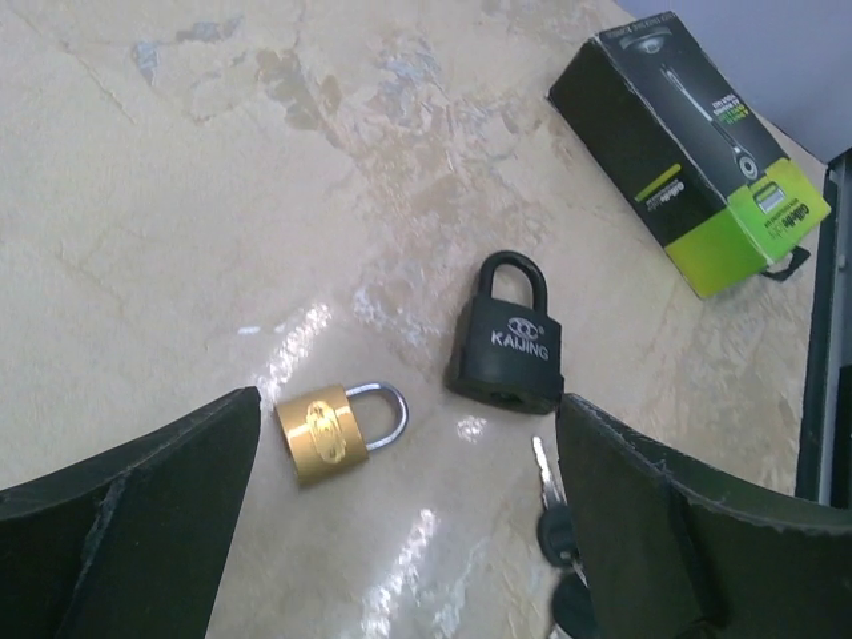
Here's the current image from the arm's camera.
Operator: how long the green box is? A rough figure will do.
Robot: 0.18 meters
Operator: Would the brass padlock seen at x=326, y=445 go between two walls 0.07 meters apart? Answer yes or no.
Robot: yes
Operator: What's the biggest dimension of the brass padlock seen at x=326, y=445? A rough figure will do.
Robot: 0.06 meters
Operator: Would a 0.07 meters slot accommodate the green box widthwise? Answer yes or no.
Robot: no
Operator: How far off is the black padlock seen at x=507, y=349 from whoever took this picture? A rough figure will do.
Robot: 0.25 meters
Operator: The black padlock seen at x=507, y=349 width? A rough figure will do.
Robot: 0.05 meters
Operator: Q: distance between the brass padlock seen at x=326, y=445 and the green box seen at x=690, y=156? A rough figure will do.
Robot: 0.27 meters
